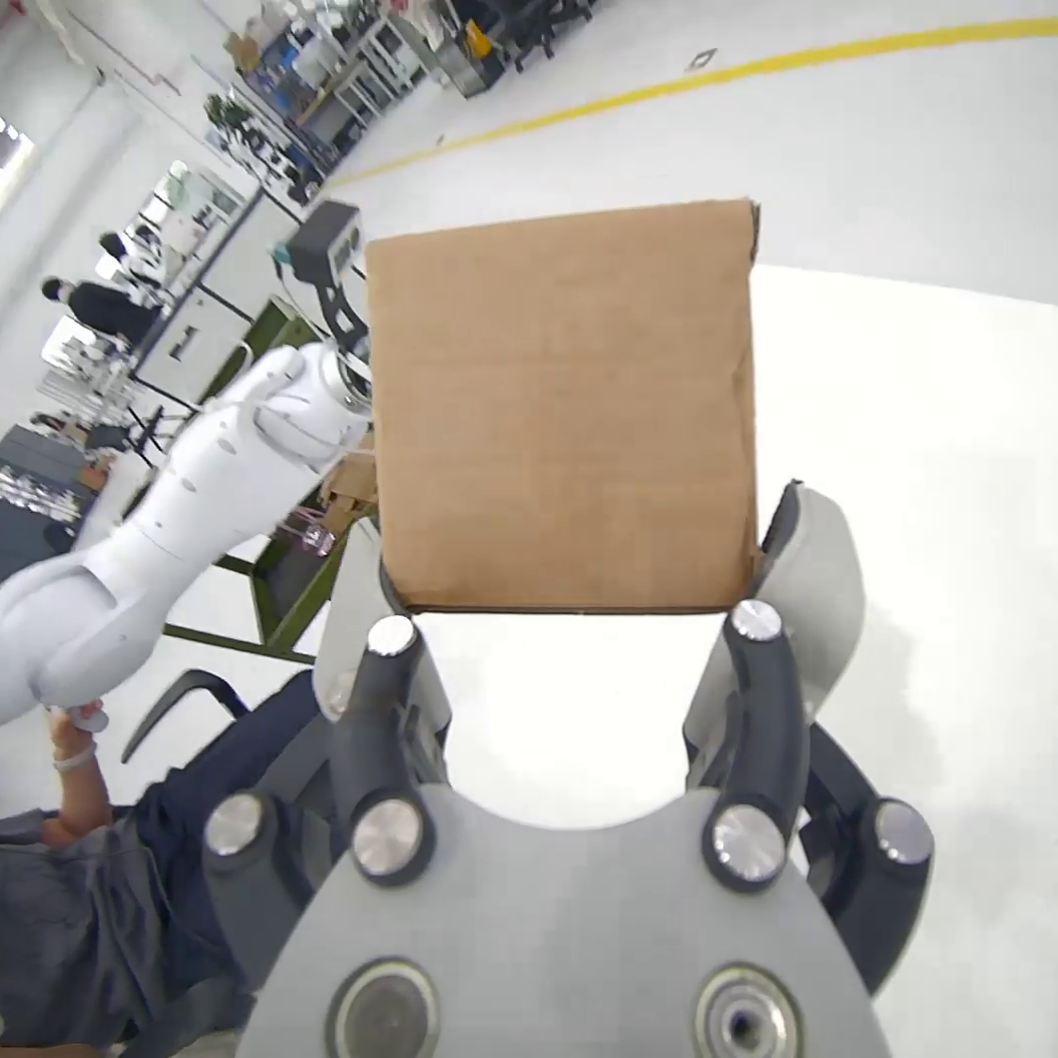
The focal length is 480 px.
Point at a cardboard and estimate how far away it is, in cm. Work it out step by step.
Position in the image: (565, 373)
Edges: (561, 218), (578, 610)
Size in the image = √((578 - 561)² + (610 - 218)²) = 392 px
True size ≈ 7.4 cm
Distance = focal length · true size / size in the image = 480 · 7.4 / 392 = 9.1 cm
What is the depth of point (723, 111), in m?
1.67
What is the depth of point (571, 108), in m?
2.42
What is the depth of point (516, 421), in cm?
9.2
